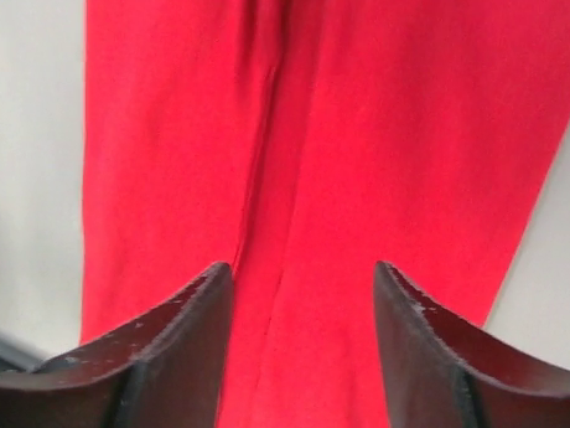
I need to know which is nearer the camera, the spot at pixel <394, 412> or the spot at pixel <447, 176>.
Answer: the spot at pixel <394, 412>
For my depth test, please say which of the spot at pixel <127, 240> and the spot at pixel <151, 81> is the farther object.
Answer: the spot at pixel <127, 240>
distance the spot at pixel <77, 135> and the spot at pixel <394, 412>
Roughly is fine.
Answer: 10 in
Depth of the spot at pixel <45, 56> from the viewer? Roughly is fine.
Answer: 11 in
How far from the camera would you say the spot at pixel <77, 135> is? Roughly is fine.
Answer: 12 in
